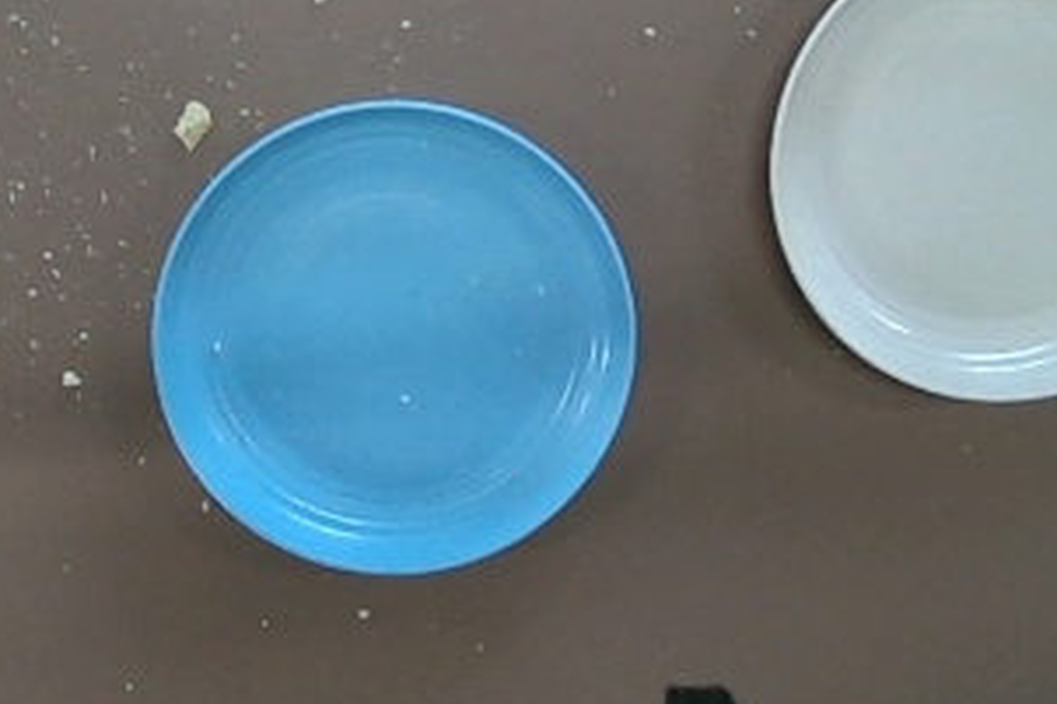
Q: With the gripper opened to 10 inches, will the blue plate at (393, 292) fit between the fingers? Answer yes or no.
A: Yes.
